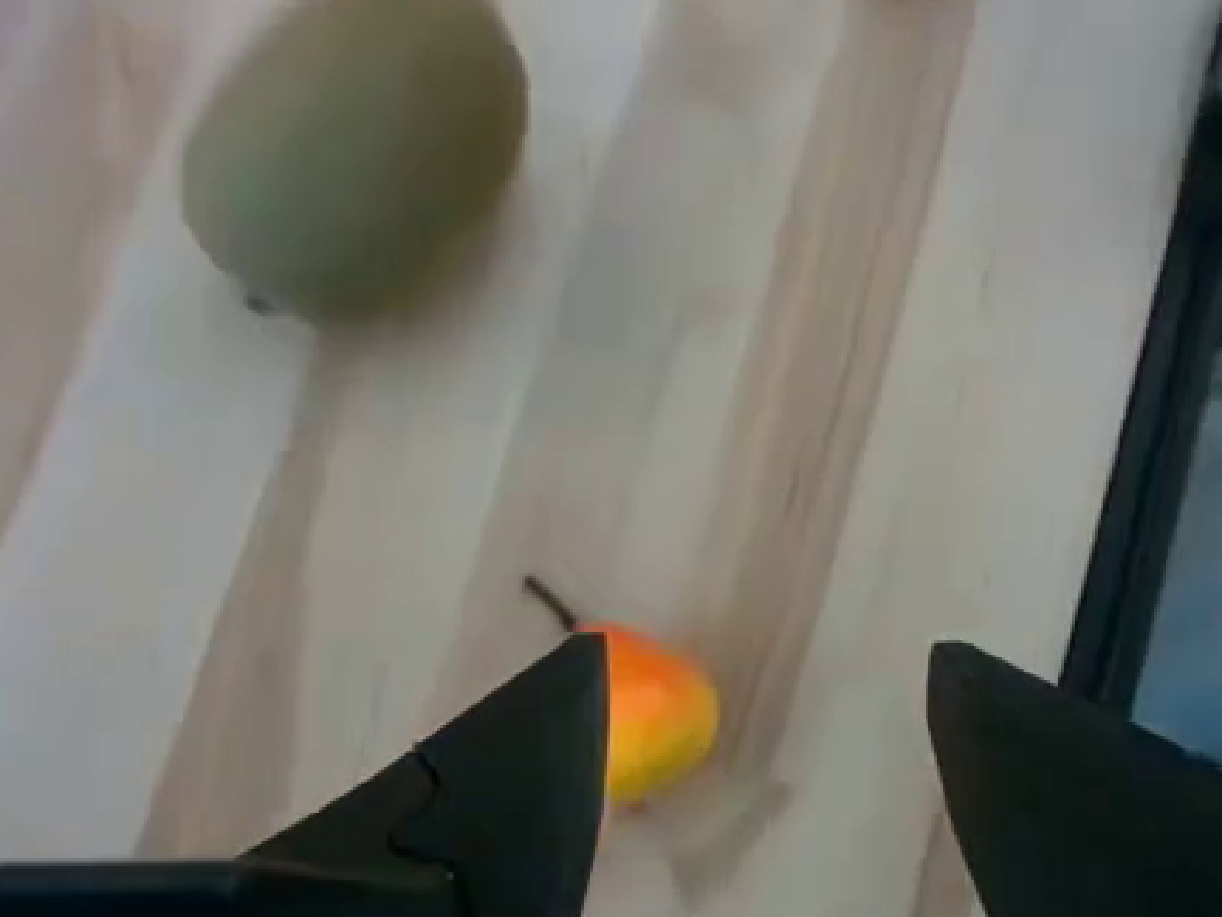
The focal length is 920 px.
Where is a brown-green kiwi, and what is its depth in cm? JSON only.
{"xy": [357, 148], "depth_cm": 15.6}
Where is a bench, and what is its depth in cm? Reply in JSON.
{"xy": [32, 565], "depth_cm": 18.3}
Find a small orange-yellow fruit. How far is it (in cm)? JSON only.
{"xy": [636, 715], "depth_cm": 18.4}
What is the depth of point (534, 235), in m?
0.206
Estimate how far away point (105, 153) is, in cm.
18.9
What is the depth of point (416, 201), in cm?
16.6
